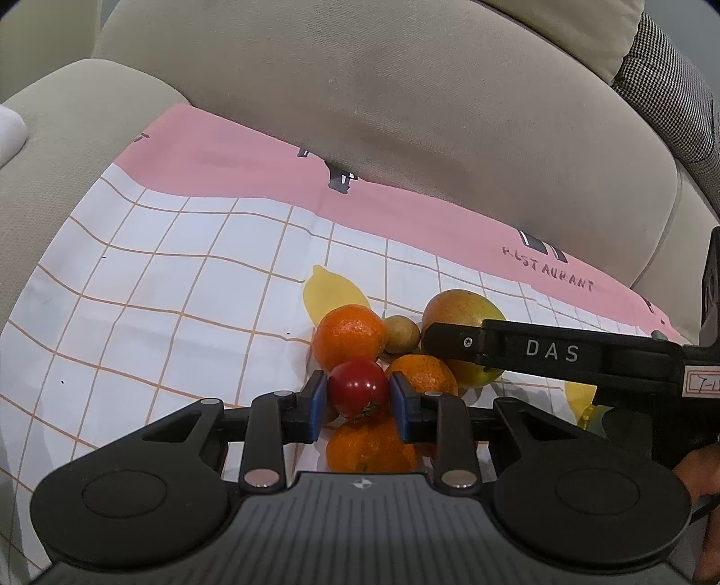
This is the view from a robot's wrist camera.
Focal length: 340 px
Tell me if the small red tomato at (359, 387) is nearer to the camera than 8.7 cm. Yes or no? No.
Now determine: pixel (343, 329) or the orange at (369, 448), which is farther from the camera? Pixel (343, 329) is more distant.
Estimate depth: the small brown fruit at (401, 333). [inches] Maybe 8.3 in.
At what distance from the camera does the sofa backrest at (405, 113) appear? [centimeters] 33.8 cm, roughly.
